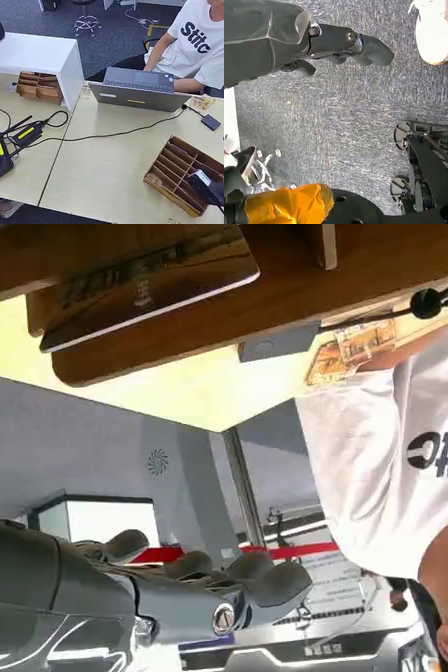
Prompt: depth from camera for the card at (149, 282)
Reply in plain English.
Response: The depth of the card at (149, 282) is 10.9 centimetres.

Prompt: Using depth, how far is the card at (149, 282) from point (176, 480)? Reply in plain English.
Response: A string stretched from the card at (149, 282) to point (176, 480) would measure 133.8 centimetres.

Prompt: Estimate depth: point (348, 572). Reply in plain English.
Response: The range from the camera to point (348, 572) is 670.5 centimetres.

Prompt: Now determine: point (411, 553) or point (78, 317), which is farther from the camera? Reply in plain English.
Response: Checking point (411, 553) against point (78, 317), the farther from the camera turns out to be point (411, 553).

